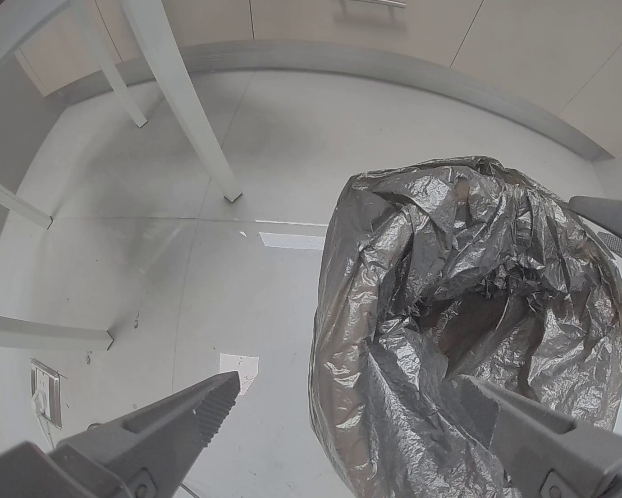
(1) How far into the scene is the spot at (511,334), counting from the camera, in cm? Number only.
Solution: 15.2
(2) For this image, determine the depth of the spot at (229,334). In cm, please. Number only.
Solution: 32.5
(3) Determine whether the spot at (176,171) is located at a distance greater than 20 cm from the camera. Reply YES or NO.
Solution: YES
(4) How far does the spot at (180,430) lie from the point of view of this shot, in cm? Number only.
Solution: 5.5
